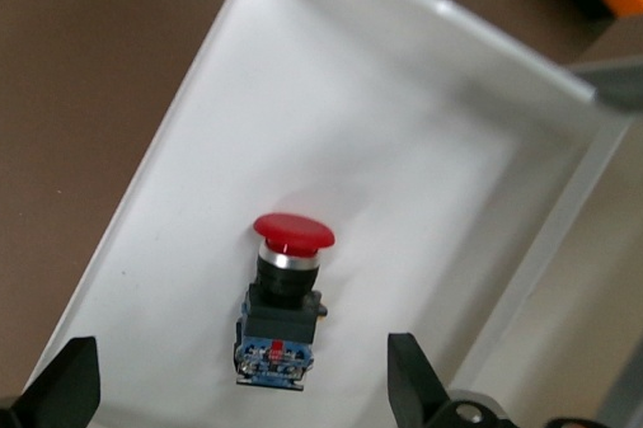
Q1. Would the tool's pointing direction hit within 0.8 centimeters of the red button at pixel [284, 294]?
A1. nope

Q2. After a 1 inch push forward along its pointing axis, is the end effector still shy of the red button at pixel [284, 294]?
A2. yep

